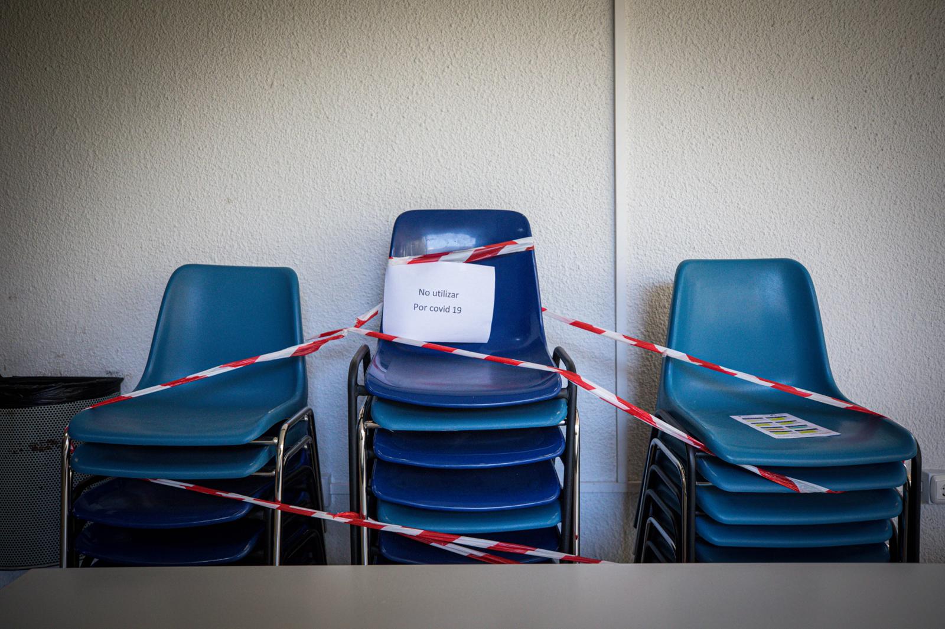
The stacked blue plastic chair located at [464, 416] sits 1.5 meters from the camera.
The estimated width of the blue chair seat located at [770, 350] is 0.4 meters.
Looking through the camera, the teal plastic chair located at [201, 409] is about 1.7 meters away.
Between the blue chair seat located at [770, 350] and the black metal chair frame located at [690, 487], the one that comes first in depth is the black metal chair frame.
